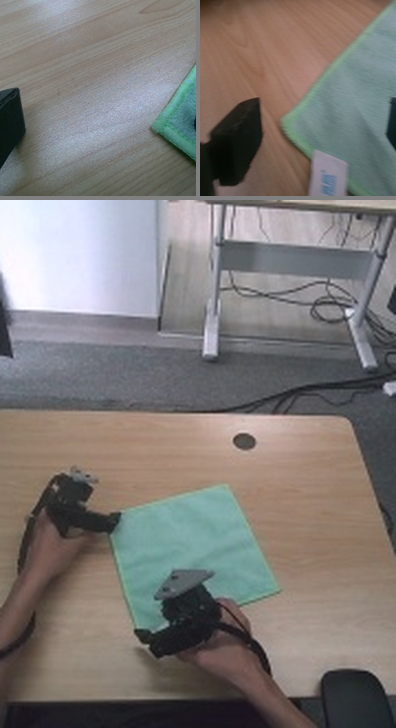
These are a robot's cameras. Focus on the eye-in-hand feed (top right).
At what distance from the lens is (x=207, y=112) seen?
0.468 ft

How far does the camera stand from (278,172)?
0.381 ft

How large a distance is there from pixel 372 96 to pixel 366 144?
0.126ft

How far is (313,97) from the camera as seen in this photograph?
13.8 centimetres

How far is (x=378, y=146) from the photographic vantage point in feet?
0.38

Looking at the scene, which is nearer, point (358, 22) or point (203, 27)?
point (358, 22)

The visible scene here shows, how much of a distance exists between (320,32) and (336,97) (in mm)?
72

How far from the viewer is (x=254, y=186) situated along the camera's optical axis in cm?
11.4

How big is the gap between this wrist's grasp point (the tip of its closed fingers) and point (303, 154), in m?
0.03

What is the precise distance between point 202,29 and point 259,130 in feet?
0.51

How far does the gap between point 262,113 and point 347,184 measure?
77 mm

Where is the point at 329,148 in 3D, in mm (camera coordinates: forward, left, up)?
(119, -21, -34)

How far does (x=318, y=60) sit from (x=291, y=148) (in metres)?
0.08

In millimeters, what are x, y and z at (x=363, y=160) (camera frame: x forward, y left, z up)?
(113, -43, -41)

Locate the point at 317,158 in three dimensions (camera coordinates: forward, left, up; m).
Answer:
(0.117, -0.013, -0.040)

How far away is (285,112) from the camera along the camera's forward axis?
0.443 ft

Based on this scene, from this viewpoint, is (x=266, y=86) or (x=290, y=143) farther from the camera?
(x=266, y=86)

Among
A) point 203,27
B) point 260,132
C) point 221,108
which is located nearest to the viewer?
point 260,132

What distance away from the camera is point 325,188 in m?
0.11

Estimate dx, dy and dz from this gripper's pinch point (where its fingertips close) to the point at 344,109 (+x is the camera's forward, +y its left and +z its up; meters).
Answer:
(0.019, -0.019, -0.002)

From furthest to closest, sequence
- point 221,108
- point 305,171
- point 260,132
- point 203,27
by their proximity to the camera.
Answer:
point 203,27 > point 221,108 > point 305,171 > point 260,132

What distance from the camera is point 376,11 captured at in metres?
0.17

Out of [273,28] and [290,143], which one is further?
[273,28]

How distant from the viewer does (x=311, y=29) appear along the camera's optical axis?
173mm

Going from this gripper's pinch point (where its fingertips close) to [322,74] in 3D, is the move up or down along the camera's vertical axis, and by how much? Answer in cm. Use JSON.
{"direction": "up", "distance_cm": 2.6}

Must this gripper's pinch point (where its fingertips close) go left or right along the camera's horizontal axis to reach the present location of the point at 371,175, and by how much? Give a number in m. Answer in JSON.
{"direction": "right", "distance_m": 0.030}

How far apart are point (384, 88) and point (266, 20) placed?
13.4cm
